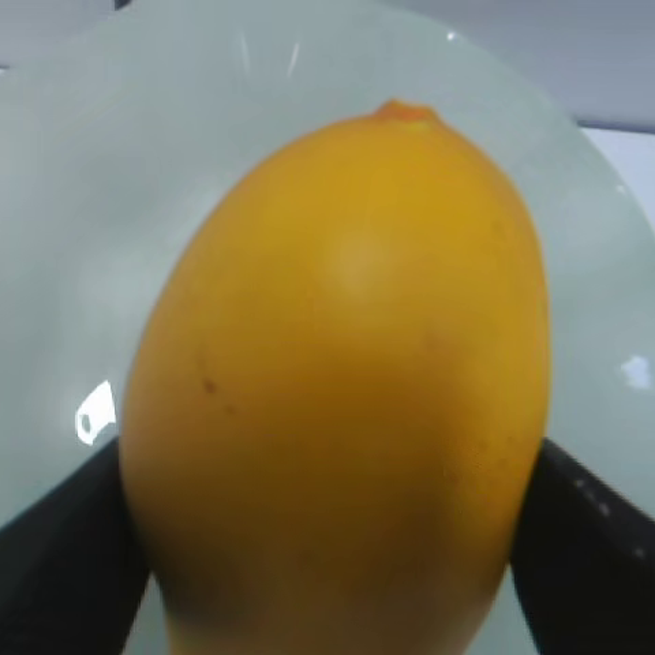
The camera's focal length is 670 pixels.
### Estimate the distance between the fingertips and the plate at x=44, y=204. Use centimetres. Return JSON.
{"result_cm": 11.1}

